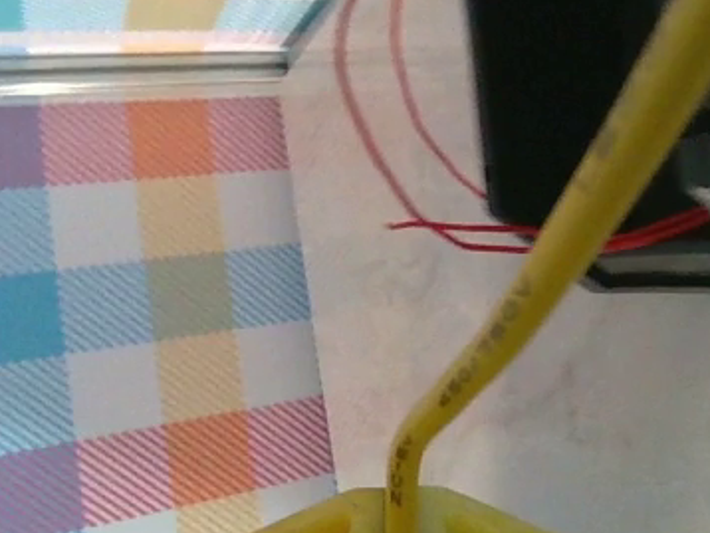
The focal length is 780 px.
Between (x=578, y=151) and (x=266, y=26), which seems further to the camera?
(x=266, y=26)

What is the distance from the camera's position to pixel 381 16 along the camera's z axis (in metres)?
0.584

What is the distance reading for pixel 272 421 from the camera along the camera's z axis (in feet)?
2.858

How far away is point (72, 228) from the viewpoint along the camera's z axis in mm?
819

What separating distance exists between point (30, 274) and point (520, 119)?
630 mm

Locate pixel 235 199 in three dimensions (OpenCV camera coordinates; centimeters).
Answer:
(-13.4, -7.6, 88.0)

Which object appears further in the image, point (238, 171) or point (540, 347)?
point (238, 171)

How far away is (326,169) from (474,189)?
29.7 centimetres

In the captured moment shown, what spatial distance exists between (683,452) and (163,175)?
2.132ft

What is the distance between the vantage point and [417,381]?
23.77 inches

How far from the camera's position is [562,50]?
32.4 centimetres

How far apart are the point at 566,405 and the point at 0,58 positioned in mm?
652

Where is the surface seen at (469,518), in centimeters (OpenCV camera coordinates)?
(1.2, 2.6, 8.2)

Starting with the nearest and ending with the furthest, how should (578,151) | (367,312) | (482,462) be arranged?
(578,151)
(482,462)
(367,312)

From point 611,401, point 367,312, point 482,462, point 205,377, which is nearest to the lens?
point 611,401

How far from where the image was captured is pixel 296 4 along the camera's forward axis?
0.744m

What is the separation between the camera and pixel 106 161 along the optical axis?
0.837 meters

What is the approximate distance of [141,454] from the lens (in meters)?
0.821

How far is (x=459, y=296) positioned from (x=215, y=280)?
40.8 centimetres

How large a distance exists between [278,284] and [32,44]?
0.353 metres

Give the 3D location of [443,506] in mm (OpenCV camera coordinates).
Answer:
(10, 26, 85)

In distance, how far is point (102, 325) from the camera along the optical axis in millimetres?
820

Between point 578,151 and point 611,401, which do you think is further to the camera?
point 611,401
